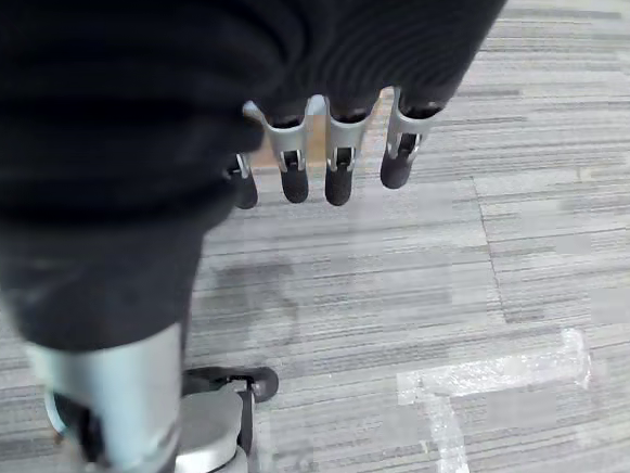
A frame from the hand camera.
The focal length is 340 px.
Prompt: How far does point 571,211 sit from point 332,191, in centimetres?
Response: 70.4 centimetres

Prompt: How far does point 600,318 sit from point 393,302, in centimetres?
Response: 38.8 centimetres

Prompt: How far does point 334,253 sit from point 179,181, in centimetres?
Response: 54.6 centimetres

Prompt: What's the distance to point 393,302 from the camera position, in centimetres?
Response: 60.9 centimetres from the camera.

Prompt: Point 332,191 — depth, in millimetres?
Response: It's about 209 millimetres away.

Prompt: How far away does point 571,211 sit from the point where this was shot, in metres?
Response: Close to 0.708 metres.

